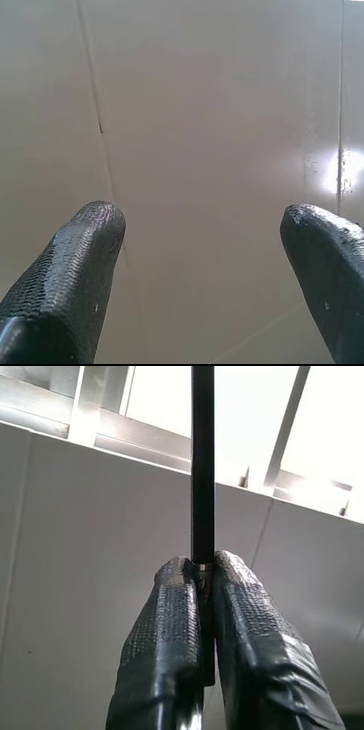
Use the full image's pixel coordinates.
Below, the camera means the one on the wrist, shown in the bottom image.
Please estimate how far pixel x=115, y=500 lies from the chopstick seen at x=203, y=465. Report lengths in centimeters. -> Approximately 15.9 cm.
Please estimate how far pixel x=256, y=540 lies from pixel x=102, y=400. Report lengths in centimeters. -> Approximately 19.5 cm.
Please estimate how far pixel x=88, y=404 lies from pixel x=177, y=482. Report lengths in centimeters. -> Approximately 10.3 cm.
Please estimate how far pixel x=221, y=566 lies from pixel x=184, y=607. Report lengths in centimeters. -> Approximately 2.6 cm.
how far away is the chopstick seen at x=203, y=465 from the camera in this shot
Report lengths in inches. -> 3.5 in or so.
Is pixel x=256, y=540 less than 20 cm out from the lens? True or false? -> false
